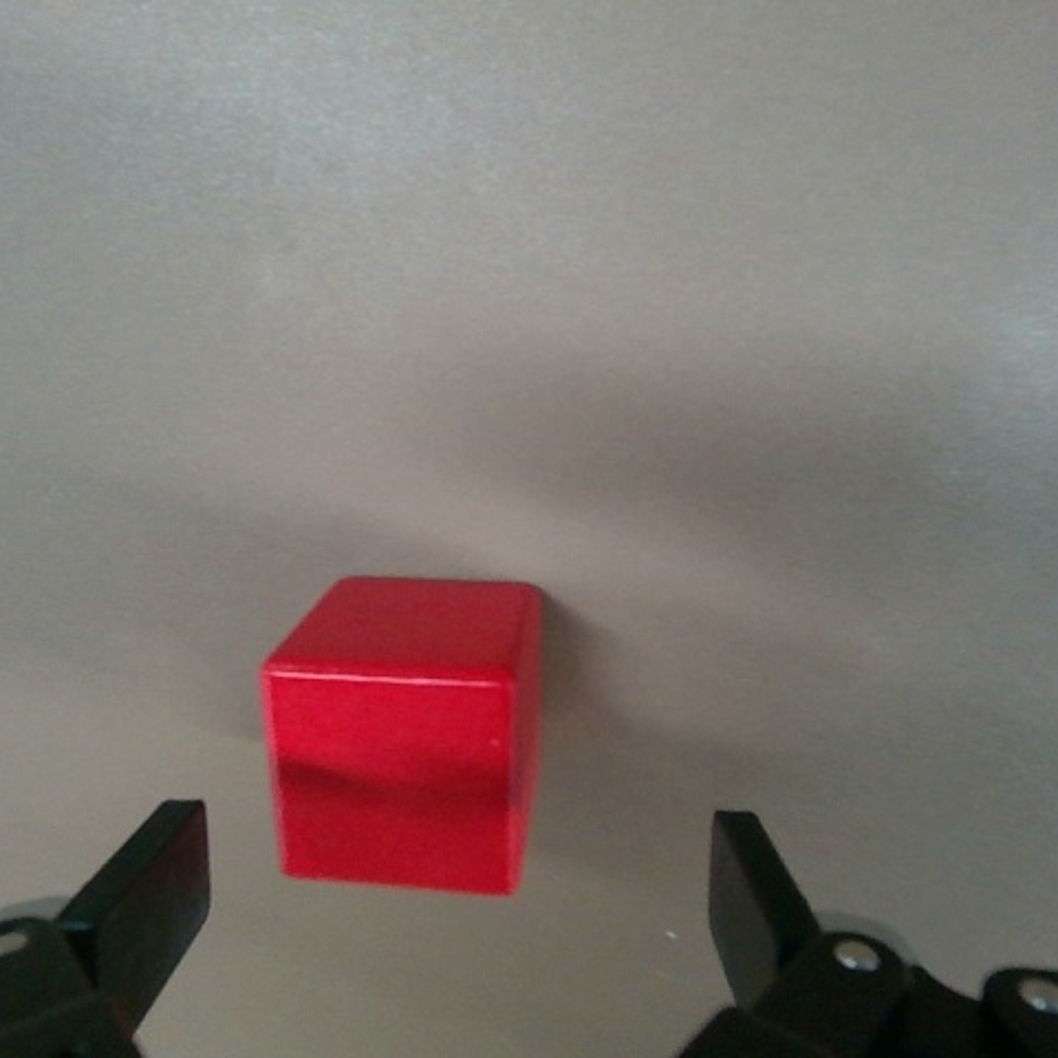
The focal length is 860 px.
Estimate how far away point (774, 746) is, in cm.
20.7
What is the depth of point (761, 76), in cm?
16.6
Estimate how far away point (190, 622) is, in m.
0.217
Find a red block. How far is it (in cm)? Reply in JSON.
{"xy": [402, 695], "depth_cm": 15.7}
